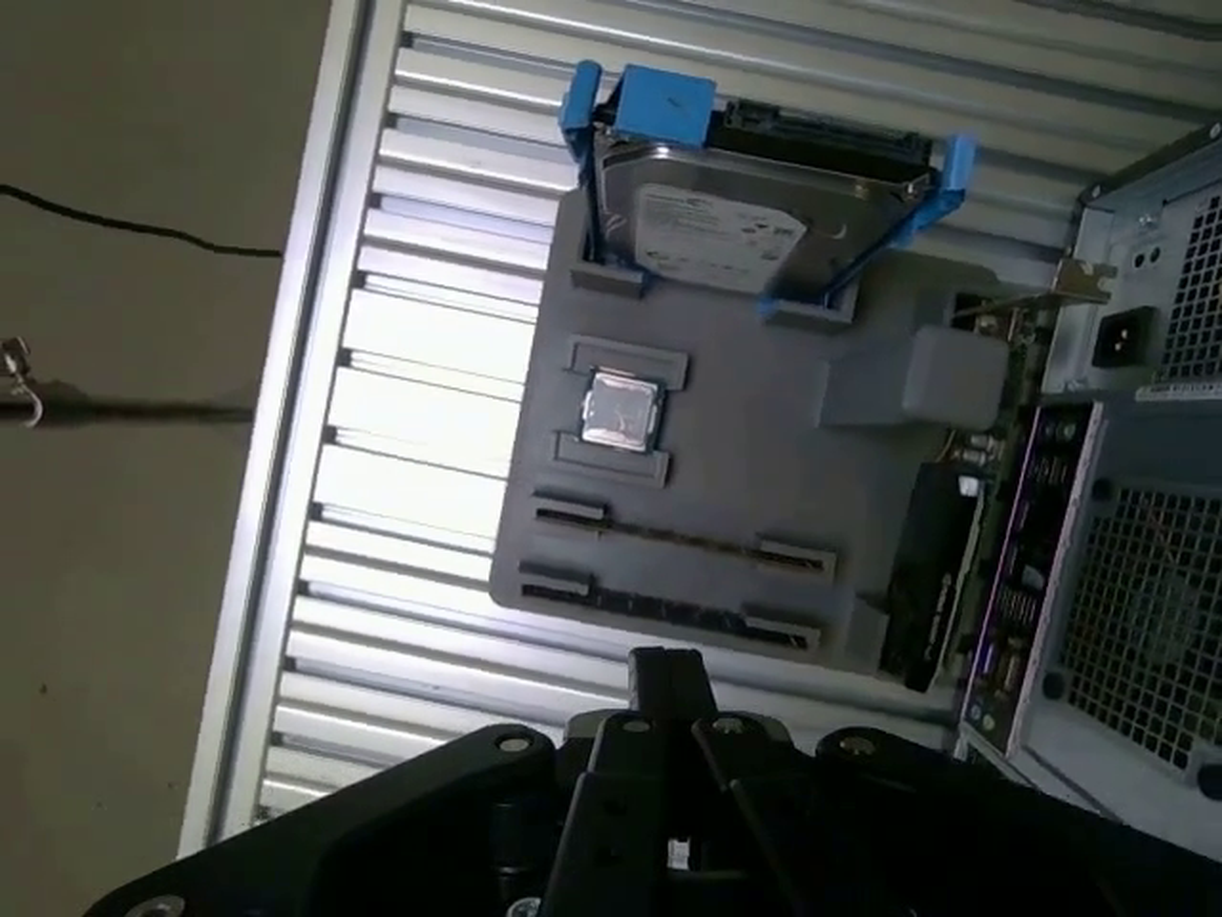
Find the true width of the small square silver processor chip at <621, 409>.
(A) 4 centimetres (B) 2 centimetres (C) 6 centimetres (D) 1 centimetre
(A)
